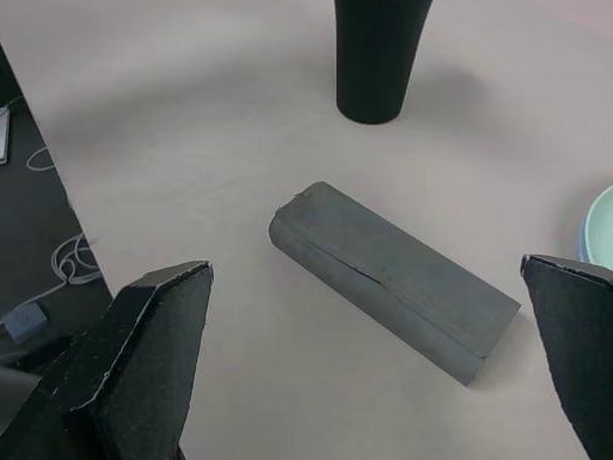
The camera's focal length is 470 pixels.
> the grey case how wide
5.2 cm
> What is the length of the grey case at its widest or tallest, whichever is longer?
14.7 cm
